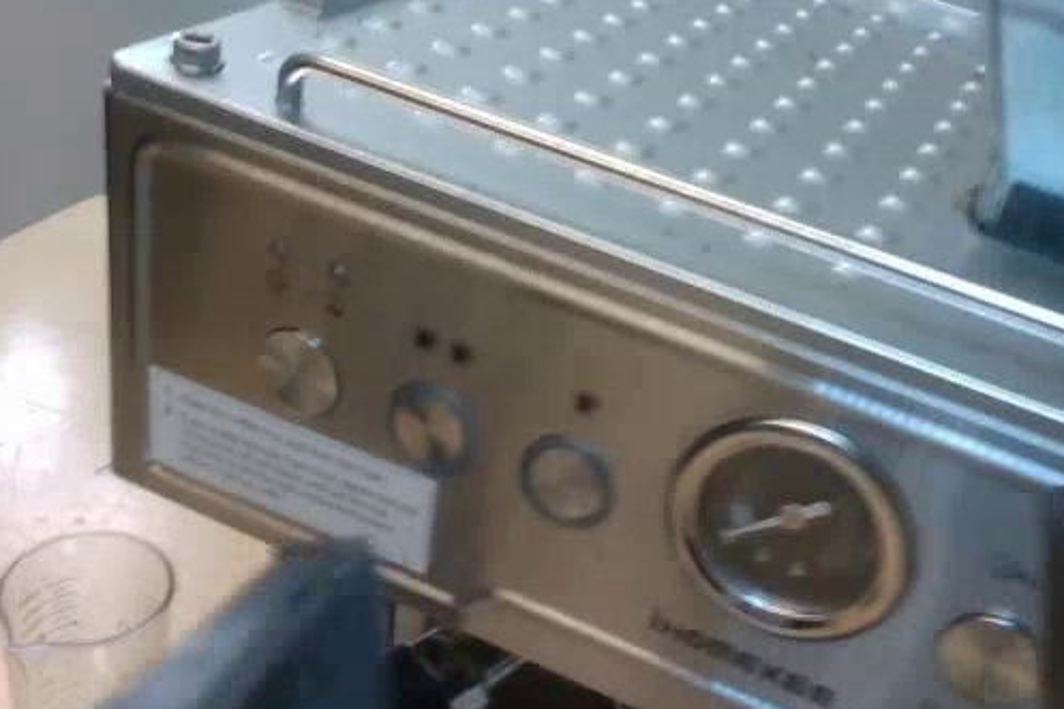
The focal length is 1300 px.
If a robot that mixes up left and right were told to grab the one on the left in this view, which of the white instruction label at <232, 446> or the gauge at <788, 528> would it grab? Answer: the gauge
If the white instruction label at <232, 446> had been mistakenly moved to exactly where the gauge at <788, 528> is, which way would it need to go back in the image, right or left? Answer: left
